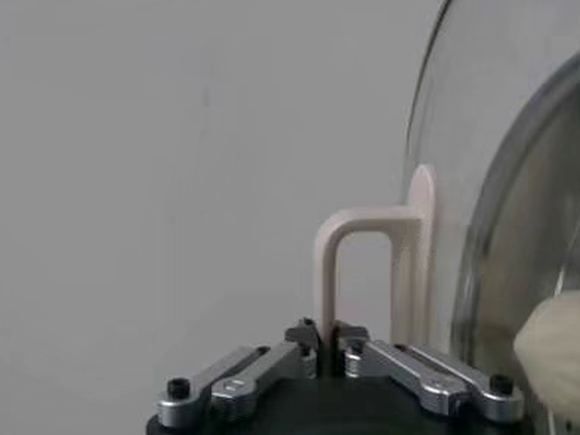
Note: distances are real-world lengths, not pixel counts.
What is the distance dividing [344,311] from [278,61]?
28.4 centimetres

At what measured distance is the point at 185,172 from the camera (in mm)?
533

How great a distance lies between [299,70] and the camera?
20.80 inches

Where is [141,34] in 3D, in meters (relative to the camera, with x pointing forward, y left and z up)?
(0.528, 0.161, 0.198)

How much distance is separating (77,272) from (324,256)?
1.346 feet

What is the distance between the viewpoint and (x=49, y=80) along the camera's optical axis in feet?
1.748

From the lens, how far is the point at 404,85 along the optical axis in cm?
52.9

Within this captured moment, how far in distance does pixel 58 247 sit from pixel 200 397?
1.459ft

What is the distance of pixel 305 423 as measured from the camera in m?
0.146

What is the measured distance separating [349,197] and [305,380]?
1.233 ft

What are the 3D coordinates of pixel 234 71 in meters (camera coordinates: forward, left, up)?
(0.528, 0.060, 0.158)

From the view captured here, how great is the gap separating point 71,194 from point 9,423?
269mm

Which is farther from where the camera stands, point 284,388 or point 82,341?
point 82,341

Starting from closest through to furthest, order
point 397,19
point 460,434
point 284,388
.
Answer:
point 460,434 → point 284,388 → point 397,19

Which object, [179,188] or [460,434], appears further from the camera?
[179,188]

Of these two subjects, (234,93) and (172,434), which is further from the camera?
(234,93)

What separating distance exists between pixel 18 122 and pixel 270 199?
288 mm

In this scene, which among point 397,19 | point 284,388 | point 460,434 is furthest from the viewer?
point 397,19

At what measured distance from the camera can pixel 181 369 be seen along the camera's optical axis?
543 mm

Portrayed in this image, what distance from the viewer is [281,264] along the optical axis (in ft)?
1.769

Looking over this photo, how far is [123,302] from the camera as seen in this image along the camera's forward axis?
0.541m

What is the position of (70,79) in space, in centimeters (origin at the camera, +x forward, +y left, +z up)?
(53.3, 24.0, 15.1)

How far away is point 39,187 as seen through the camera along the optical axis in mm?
538
